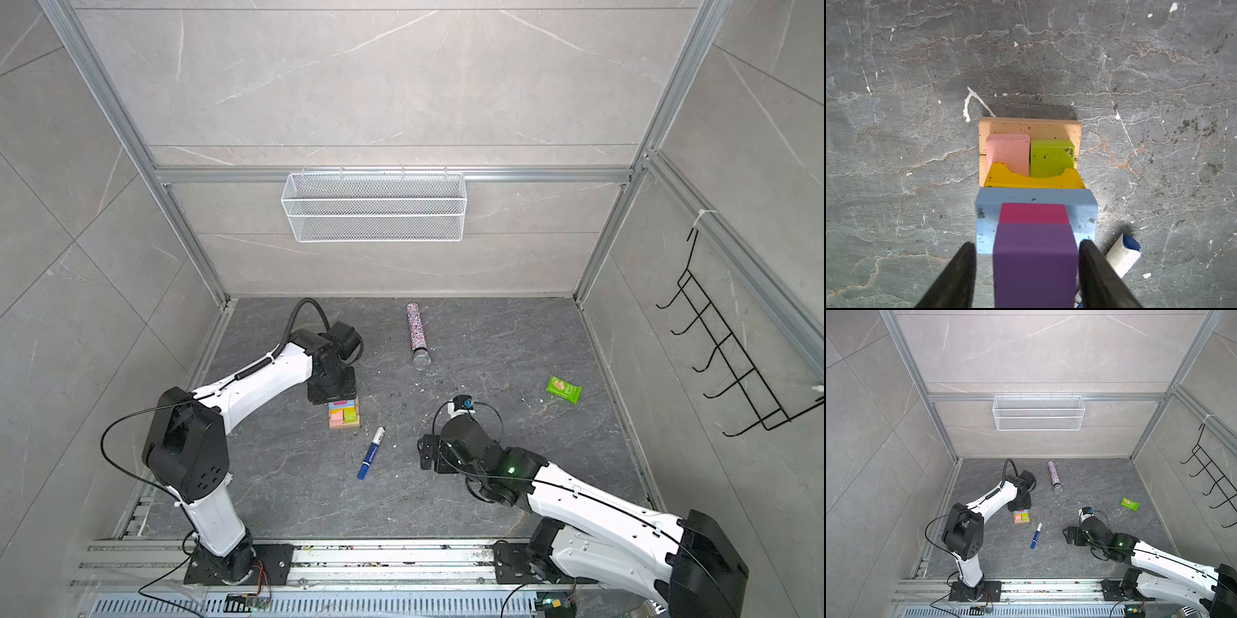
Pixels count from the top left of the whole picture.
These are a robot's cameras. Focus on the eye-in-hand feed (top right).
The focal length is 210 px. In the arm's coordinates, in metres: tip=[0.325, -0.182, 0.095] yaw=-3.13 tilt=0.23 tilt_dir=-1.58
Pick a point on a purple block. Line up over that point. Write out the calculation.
Purple block: pixel (1034, 267)
Going straight down, the gripper lands at: (1025, 257)
Gap right in the image ≈ 0.003 m
Gap up in the image ≈ 0.012 m (measured parallel to the ground, though from here the point appears below the landing spot)
Image right, in the arm's axes = (cos(yaw), sin(yaw)) = (cos(-3.13), sin(-3.13)) = (-1.000, -0.012)
Image up, in the arm's axes = (-sin(yaw), cos(yaw)) = (0.012, -1.000)
Move = gap right × image right + gap up × image up = 0.003 × (-1.000, -0.012) + 0.012 × (0.012, -1.000) = (-0.003, -0.012) m
Target = tip + move = (0.325, -0.182) + (-0.003, -0.012) = (0.322, -0.194) m
Length of the move = √((-0.003)² + (-0.012)²) = 0.012 m
Lined up before moving (within 0.02 m)? 0.012 < 0.02, so yes
